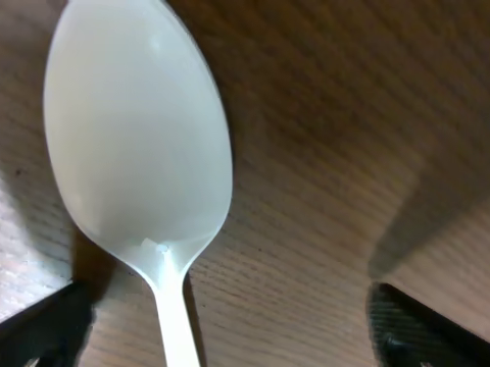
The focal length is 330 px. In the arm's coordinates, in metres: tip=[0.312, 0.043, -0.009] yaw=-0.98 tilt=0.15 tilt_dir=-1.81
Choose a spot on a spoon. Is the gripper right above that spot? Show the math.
Spoon: at (136, 127)
Going straight down, the gripper lands at: (221, 287)
Gap right in the image ≈ -0.018 m
Gap up in the image ≈ 0.053 m
Image right, in the arm's axes = (cos(yaw), sin(yaw)) = (cos(-0.98), sin(-0.98)) = (0.557, -0.830)
Image up, in the arm's axes = (-sin(yaw), cos(yaw)) = (0.830, 0.557)
Move = gap right * image right + gap up * image up = -0.018 * (0.557, -0.830) + 0.053 * (0.830, 0.557) = (0.034, 0.044) m
Goal = tip + move = (0.312, 0.043) + (0.034, 0.044) = (0.346, 0.087) m
Length of the move = sqrt(0.034^2 + 0.044^2) = 0.056 m
Lined up (within 0.02 m)? 0.056 >= 0.02, so no
